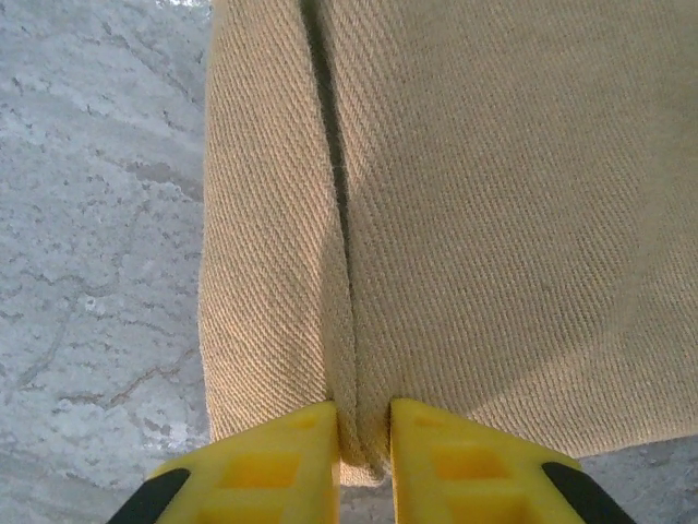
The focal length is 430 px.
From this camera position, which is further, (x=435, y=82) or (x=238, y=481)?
(x=435, y=82)

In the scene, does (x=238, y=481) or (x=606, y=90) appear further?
(x=606, y=90)

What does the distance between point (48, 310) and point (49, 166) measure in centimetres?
3.6

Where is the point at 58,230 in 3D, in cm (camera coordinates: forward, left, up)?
(10.6, 7.4, 0.8)

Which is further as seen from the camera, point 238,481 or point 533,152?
point 533,152

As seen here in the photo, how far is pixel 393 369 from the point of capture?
10.0cm

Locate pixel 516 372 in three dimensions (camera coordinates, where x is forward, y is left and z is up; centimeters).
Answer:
(10.6, -4.0, -2.7)

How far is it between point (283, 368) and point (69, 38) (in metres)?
0.098

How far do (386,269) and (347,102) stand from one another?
0.040 metres

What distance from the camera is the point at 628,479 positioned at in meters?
0.127

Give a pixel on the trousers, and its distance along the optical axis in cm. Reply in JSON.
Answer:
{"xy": [469, 197], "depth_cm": 10.7}

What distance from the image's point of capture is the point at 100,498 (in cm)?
10.9

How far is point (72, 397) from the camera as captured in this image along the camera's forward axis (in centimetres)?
10.7

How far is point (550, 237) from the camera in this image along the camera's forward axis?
0.109 meters

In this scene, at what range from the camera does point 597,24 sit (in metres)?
0.111

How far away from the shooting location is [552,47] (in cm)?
11.0

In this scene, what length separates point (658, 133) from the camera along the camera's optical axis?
11.2 centimetres

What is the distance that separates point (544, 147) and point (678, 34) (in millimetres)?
53
